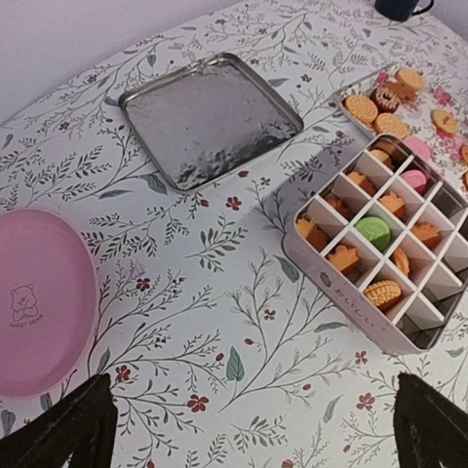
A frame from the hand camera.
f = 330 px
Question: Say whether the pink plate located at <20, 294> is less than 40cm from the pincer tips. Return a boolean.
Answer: true

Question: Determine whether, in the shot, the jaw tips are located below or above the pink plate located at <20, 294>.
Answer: below

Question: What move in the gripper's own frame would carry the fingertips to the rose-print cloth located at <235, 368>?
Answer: left by 1.8cm / down by 15.5cm / forward by 14.6cm

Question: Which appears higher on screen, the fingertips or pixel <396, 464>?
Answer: the fingertips

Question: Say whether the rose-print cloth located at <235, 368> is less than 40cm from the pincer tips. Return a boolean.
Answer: true

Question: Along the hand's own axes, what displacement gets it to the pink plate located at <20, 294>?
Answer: left by 24.6cm / down by 9.9cm / forward by 16.7cm

